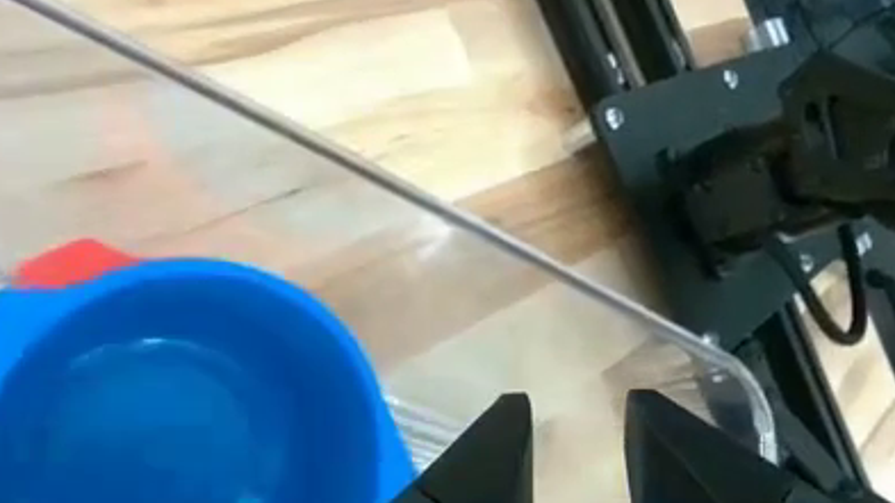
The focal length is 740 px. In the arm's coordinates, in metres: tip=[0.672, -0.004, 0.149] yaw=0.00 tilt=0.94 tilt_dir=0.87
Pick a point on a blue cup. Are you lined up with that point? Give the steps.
Blue cup: at (176, 440)
Where the gripper would land if it went straight down: (283, 471)
Gap right in the picture ≈ -0.022 m
Gap up in the picture ≈ 0.007 m
Picture right, in the arm's axes = (cos(yaw), sin(yaw)) = (cos(0.00), sin(0.00)) = (1.000, 0.000)
Picture up, in the arm's axes = (-sin(yaw), cos(yaw)) = (0.000, 1.000)
Move = gap right × picture right + gap up × picture up = -0.022 × (1.000, 0.000) + 0.007 × (0.000, 1.000) = (-0.022, 0.007) m
New position = tip + move = (0.672, -0.004) + (-0.022, 0.007) = (0.650, 0.003) m
Distance to move = √((-0.022)² + 0.007²) = 0.023 m
Lined up (within 0.02 m)? 0.023 ≥ 0.02, so no
